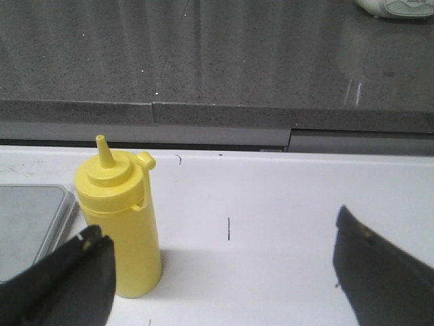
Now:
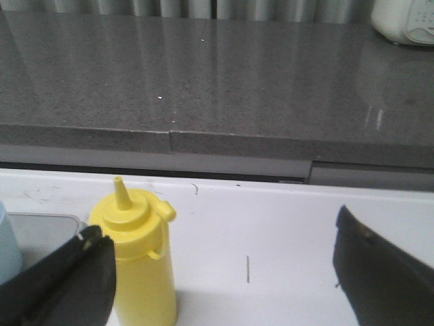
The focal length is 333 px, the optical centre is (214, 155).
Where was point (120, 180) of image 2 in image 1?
[103, 139]
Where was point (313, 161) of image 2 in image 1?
[292, 129]
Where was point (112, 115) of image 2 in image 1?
[95, 88]
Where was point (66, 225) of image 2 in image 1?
[52, 194]
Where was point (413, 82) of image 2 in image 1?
[390, 53]
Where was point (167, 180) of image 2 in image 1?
[152, 153]
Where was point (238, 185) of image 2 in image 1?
[220, 154]
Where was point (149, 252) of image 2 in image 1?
[132, 206]
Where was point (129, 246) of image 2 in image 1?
[113, 201]
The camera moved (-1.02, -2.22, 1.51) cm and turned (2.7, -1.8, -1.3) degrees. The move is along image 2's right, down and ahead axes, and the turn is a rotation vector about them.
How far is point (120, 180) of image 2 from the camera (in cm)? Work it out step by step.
In image 1: (103, 139)
Lens distortion: small
Without the rotation = (103, 139) rotated by (-2.7, 1.8, 1.3) degrees = (115, 152)
Disparity in y = 152 - 180 = -28 px
Pixels from centre = 152 - 155 = -3 px
Depth = (focal length * move down - pixels from centre * move ahead) / disparity = (333 * (-2.22) - (-3) * 1.51) / (-28) = (-739.26 - (-4.53)) / (-28) = -734.73 / (-28) = 26.2 cm
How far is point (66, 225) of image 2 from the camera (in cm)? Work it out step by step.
In image 1: (52, 194)
Lens distortion: small
Without the rotation = (52, 194) rotated by (-2.7, 1.8, 1.3) degrees = (63, 206)
Disparity in y = 206 - 225 = -19 px
Pixels from centre = 206 - 155 = 51 px
Depth = (focal length * move down - pixels from centre * move ahead) / disparity = (333 * (-2.22) - 51 * 1.51) / (-19) = (-739.26 - 77.01) / (-19) = -816.27 / (-19) = 43.0 cm
